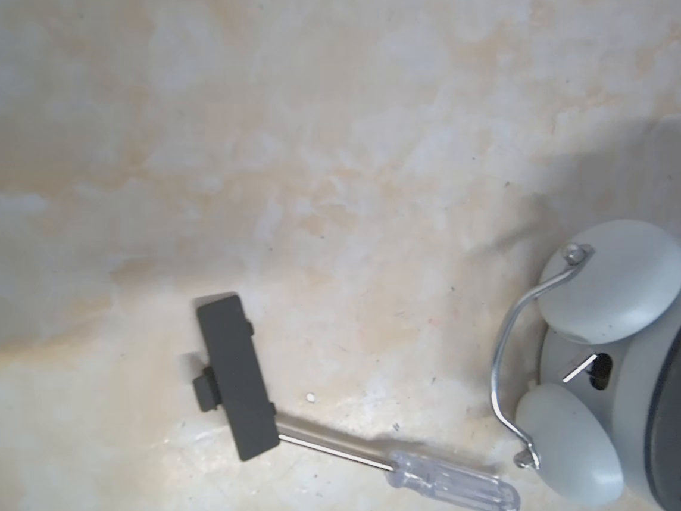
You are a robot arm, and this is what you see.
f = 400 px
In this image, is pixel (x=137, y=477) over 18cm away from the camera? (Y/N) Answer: N.
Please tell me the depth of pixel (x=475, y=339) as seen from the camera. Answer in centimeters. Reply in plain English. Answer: The depth of pixel (x=475, y=339) is 19cm.
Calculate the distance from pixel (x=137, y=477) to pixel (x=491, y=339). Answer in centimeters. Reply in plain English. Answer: A string stretched from pixel (x=137, y=477) to pixel (x=491, y=339) would measure 16cm.
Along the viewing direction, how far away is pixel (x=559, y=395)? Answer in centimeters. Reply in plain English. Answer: In camera coordinates, pixel (x=559, y=395) has a depth of 18cm.
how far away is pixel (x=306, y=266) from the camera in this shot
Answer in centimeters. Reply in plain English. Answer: The camera depth at pixel (x=306, y=266) is 15cm.
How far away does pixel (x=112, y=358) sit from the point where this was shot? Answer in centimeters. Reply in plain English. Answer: In camera coordinates, pixel (x=112, y=358) has a depth of 12cm.
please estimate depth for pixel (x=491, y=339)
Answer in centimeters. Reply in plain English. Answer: The camera's distance to pixel (x=491, y=339) comes out to 19cm.
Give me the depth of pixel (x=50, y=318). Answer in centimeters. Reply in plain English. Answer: Measured from the camera, pixel (x=50, y=318) is 11cm away.
